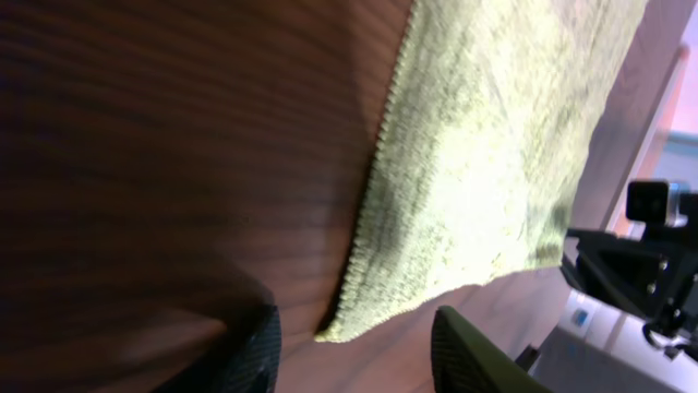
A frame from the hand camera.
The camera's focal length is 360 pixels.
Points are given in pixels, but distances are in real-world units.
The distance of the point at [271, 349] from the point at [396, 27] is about 0.09 m.
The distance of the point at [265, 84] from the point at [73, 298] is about 0.05 m.
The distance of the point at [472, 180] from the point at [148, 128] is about 0.13 m.
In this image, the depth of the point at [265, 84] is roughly 0.07 m.
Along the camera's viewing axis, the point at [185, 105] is 0.06 m out.
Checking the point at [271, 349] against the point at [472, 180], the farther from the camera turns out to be the point at [472, 180].
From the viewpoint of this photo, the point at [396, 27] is 0.10 m away.
